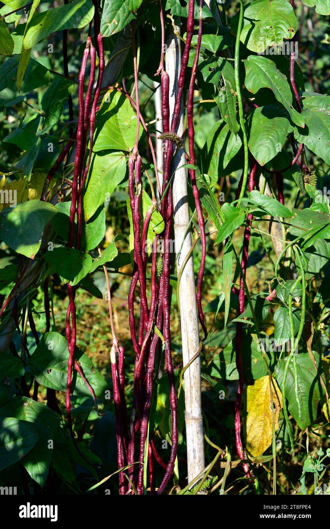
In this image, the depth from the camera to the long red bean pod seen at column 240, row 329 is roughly 1097 mm.
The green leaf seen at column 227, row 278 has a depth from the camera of 958 mm.
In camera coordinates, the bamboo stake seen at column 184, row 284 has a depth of 999 mm.
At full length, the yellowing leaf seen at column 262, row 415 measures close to 126 mm.
